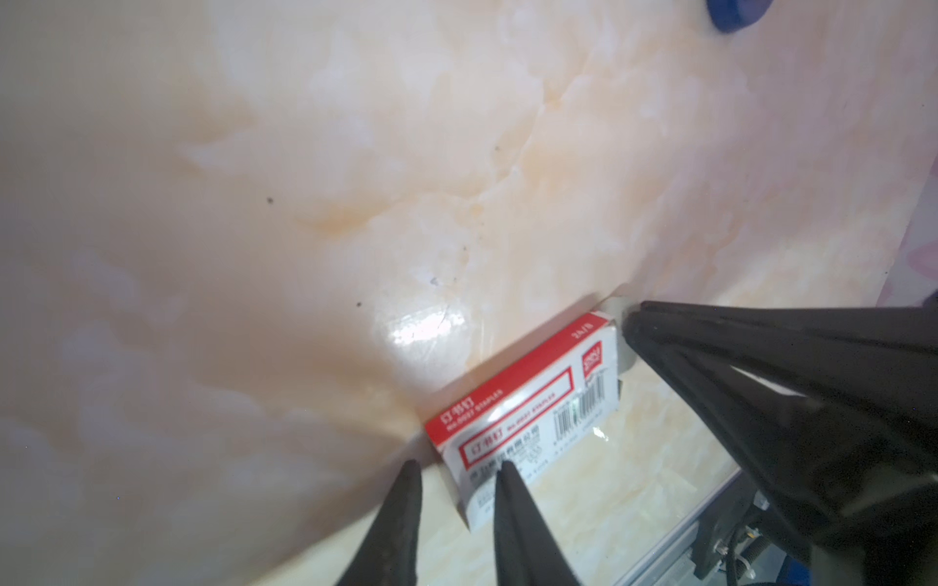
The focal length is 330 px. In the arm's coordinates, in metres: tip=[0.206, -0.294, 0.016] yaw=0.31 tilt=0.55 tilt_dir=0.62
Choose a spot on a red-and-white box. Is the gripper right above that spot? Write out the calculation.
Red-and-white box: at (539, 406)
Going straight down, the gripper lands at: (455, 481)
Error right in the picture ≈ 0.029 m
Error up in the picture ≈ 0.015 m
Picture right, in the arm's axes = (cos(yaw), sin(yaw)) = (cos(0.31), sin(0.31)) = (0.952, 0.305)
Picture up, in the arm's axes = (-sin(yaw), cos(yaw)) = (-0.305, 0.952)
Move = error right × picture right + error up × picture up = 0.029 × (0.952, 0.305) + 0.015 × (-0.305, 0.952) = (0.023, 0.023) m
New position = tip + move = (0.206, -0.294) + (0.023, 0.023) = (0.229, -0.271) m
Length of the move = √(0.023² + 0.023²) = 0.033 m
Lined up (within 0.02 m)? 0.033 ≥ 0.02, so no
